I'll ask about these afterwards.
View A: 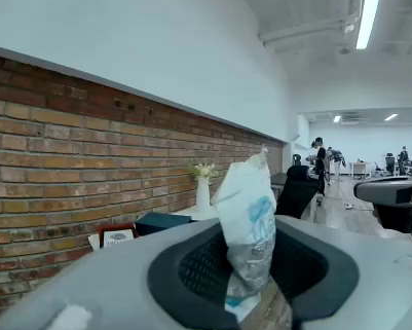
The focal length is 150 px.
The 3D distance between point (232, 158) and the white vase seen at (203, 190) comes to 62 cm.
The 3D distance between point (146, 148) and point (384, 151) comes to 737 cm.
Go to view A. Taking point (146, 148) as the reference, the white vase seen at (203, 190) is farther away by 19 cm.
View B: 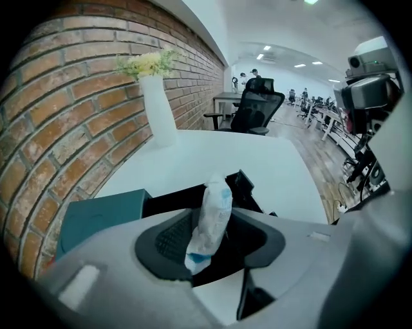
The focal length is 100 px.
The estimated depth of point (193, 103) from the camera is 76 cm.
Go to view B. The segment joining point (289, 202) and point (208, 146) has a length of 28 cm.
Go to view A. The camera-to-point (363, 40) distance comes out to 102 cm.
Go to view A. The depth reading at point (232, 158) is 158 cm.
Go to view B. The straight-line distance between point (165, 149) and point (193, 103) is 64 cm.
